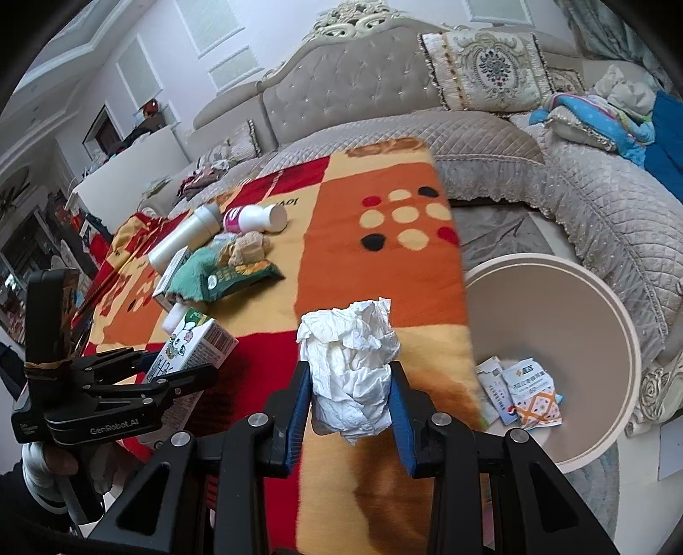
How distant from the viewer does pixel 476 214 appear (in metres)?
1.009

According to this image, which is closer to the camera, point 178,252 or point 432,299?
point 432,299

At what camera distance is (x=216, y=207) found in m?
0.441

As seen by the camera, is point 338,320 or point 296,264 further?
point 296,264

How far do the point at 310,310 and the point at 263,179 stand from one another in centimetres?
53.3

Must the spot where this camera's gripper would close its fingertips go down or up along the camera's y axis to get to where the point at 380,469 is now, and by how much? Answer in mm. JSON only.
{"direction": "down", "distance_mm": 62}

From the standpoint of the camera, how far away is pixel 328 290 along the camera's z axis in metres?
0.249

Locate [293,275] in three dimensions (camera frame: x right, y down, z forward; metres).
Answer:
(-0.055, -0.031, 0.284)

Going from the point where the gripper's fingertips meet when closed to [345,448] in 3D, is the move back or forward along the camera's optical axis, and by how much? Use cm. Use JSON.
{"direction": "forward", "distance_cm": 1.9}

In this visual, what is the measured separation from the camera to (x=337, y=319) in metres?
0.119

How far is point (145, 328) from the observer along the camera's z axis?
1.127 ft

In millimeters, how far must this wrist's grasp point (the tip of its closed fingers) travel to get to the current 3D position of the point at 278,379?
92

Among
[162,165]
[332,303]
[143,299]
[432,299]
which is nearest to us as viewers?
[432,299]

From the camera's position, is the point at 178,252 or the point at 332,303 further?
the point at 178,252

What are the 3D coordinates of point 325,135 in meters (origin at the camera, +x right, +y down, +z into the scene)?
(-0.100, -0.905, 1.215)

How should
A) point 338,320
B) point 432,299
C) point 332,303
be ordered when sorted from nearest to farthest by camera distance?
1. point 338,320
2. point 432,299
3. point 332,303

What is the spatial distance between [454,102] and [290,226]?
1302mm

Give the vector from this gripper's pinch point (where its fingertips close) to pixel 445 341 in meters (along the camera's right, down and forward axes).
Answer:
(0.071, -0.009, 0.047)

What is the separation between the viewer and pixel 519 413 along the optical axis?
0.323 m

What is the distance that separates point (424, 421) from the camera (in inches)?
3.02

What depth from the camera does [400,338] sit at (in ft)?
0.613

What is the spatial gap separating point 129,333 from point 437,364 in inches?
19.38

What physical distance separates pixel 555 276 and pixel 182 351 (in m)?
0.409

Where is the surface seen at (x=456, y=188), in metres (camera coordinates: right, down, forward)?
(0.474, -0.484, 0.965)

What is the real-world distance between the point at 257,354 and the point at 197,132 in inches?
91.72

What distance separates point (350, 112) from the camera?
4.137ft

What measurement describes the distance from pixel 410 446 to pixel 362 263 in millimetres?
206
